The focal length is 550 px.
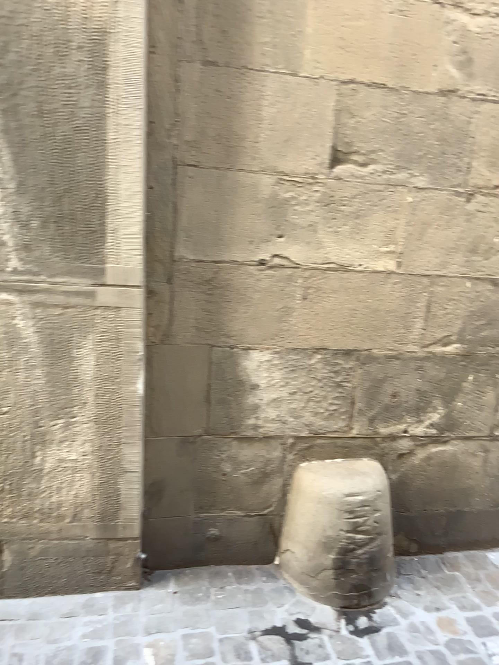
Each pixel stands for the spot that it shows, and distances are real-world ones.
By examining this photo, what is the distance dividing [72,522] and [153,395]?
0.52 m

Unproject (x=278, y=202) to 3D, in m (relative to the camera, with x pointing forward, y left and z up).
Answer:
(1.86, -0.09, 0.43)

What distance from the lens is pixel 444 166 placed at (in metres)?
1.94

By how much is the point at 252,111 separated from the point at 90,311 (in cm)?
82

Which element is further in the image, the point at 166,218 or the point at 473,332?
the point at 473,332

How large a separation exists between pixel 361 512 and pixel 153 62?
1.65 metres

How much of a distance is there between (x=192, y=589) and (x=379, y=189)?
5.20 feet

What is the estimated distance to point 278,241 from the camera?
6.23ft

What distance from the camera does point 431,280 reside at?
6.70 feet

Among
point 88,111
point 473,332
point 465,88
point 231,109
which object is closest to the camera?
point 88,111

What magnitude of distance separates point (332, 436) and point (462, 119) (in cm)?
123

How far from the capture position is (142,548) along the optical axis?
209 cm

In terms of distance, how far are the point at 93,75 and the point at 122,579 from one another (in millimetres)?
1675

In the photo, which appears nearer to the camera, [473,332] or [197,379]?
[197,379]

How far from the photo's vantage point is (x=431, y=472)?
225 centimetres

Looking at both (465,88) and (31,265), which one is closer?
(31,265)

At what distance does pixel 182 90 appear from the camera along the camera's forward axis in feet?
5.66

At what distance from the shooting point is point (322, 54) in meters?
1.77

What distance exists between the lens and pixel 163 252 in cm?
184

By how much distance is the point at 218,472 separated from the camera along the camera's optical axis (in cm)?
208

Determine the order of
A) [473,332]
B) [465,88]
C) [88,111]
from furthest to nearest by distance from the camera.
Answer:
[473,332]
[465,88]
[88,111]

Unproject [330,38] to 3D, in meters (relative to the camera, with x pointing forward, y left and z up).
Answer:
(1.77, -0.25, 0.93)

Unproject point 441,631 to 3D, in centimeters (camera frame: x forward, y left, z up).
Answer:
(192, -67, -105)
